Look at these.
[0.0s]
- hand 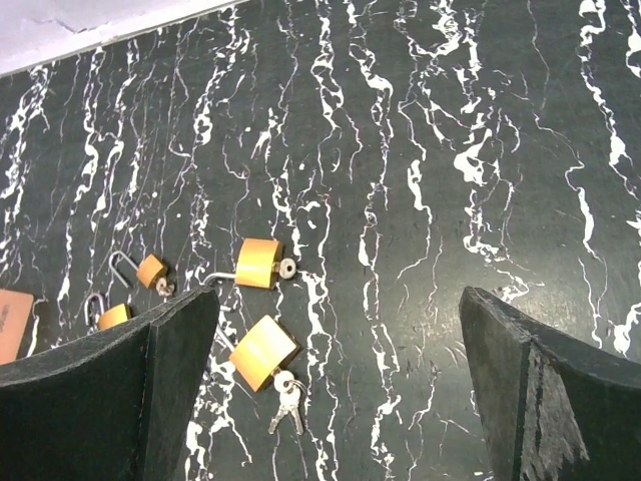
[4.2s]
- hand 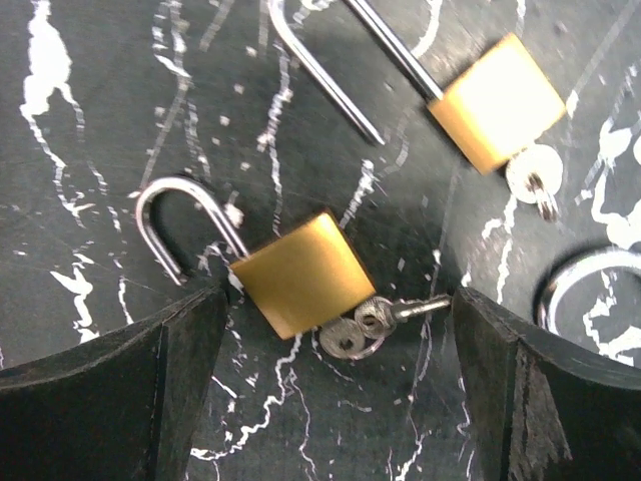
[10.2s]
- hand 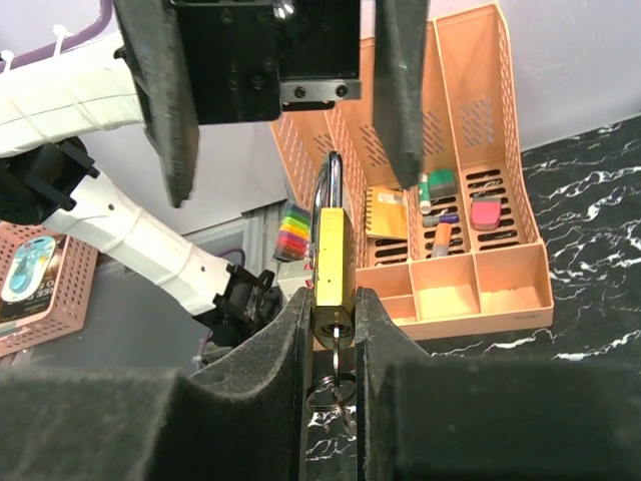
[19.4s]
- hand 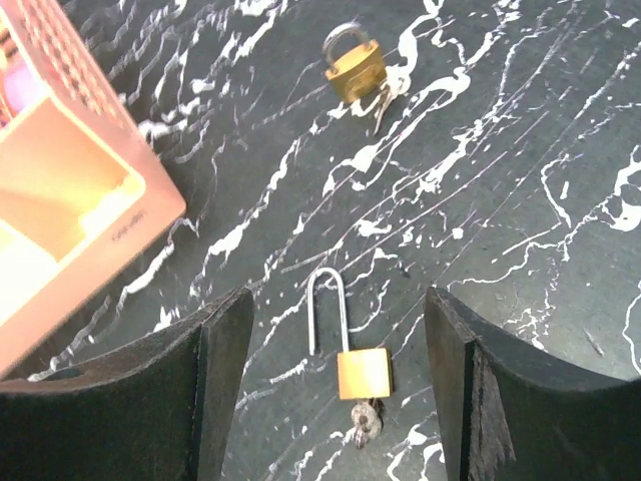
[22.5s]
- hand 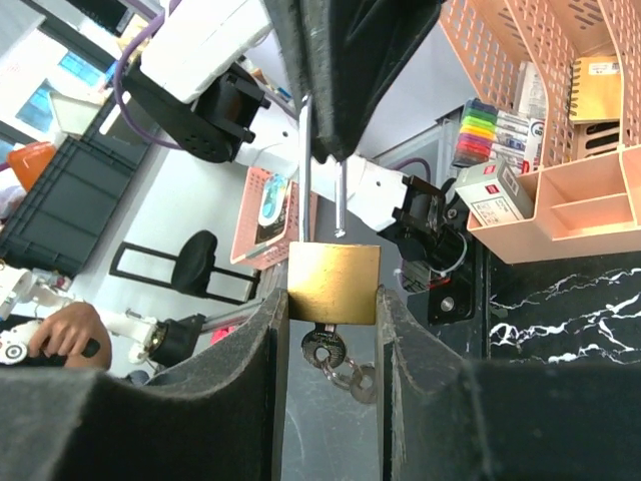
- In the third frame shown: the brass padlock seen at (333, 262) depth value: 0.127 meters
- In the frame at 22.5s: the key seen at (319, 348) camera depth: 0.146 meters
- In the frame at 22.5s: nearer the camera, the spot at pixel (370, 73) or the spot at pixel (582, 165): the spot at pixel (370, 73)
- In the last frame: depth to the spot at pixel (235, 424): 0.069 meters
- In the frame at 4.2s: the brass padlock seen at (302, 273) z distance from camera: 0.136 meters
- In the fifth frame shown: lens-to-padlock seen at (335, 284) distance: 0.139 meters
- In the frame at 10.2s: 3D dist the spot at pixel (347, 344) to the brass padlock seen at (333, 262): 0.024 meters
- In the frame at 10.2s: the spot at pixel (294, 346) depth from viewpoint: 0.094 meters
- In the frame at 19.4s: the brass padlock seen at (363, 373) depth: 0.238 meters
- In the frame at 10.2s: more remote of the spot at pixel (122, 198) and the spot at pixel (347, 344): the spot at pixel (122, 198)
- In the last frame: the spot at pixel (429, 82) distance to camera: 0.728 meters
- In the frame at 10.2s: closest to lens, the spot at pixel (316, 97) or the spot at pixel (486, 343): the spot at pixel (316, 97)
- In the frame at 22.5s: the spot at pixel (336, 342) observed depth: 0.143 meters
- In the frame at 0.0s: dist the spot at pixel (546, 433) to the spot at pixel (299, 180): 0.402 meters
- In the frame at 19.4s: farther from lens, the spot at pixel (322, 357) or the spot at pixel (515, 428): the spot at pixel (322, 357)
